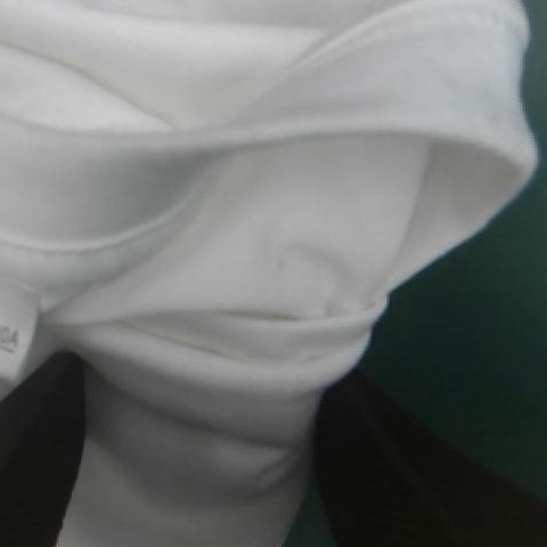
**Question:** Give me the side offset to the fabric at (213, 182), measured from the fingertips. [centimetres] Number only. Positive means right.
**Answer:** 0.3

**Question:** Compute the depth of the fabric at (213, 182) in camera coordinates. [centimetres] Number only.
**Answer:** 10.6

